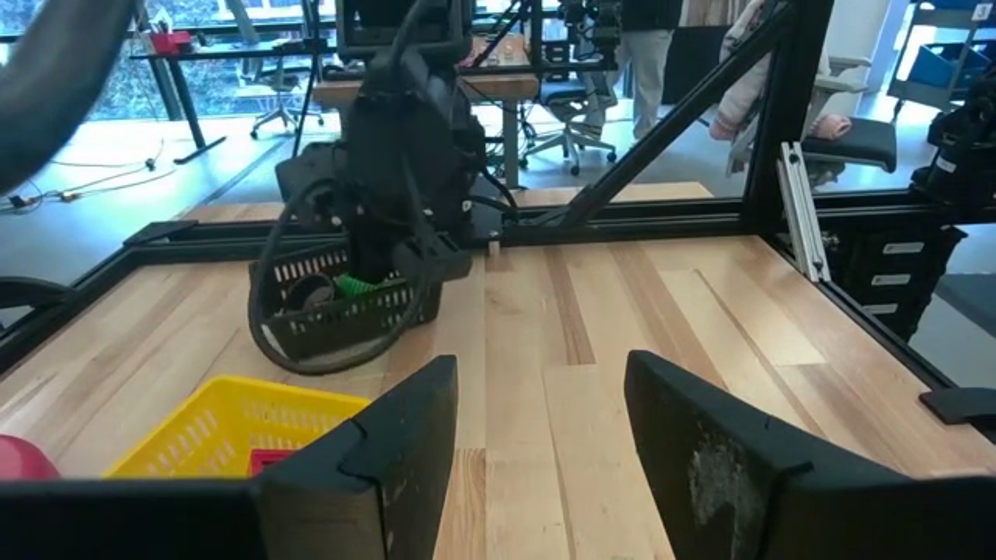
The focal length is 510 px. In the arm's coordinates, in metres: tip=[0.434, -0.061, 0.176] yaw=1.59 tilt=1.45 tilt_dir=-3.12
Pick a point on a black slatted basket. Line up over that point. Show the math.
Black slatted basket: at (319, 336)
Spot straight below the gripper: below the image
Offset right in the image ≈ -0.168 m
Offset up in the image ≈ 0.260 m
Image right, in the arm's axes = (cos(yaw), sin(yaw)) = (cos(1.59), sin(1.59)) = (-0.019, 1.000)
Image up, in the arm's axes = (-sin(yaw), cos(yaw)) = (-1.000, -0.019)
Move = offset right × image right + offset up × image up = -0.168 × (-0.019, 1.000) + 0.260 × (-1.000, -0.019) = (-0.257, -0.173) m
New position = tip + move = (0.434, -0.061) + (-0.257, -0.173) = (0.177, -0.234) m
Distance to move = √((-0.257)² + (-0.173)²) = 0.310 m
Already lined up (within 0.02 m)? 0.310 ≥ 0.02, so no
